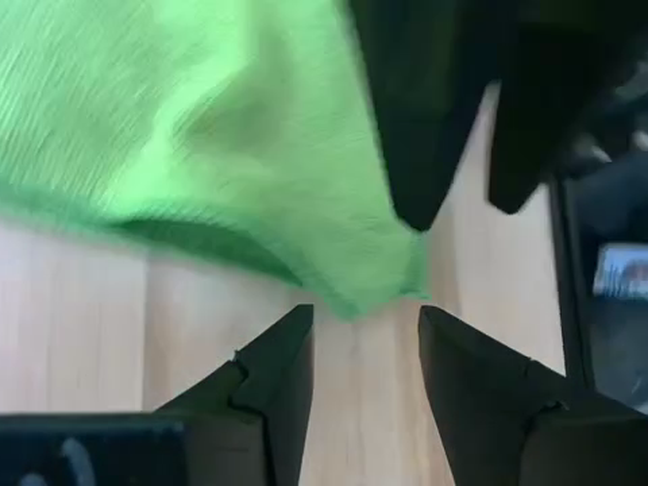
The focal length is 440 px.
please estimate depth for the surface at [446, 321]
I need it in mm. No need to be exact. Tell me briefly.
94 mm or so.
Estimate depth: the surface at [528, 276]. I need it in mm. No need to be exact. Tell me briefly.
About 204 mm from the camera.
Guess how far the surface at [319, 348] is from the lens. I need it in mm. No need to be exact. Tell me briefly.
Maybe 153 mm.
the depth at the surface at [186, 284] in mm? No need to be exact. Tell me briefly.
About 137 mm from the camera.
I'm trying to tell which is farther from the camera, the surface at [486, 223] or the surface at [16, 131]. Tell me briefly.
The surface at [486, 223], by depth.
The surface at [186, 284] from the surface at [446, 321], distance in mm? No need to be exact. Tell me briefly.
My estimate is 82 mm.
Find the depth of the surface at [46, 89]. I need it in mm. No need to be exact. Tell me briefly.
Approximately 123 mm.
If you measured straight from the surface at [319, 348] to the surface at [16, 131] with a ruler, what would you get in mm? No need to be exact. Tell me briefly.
They're about 112 mm apart.
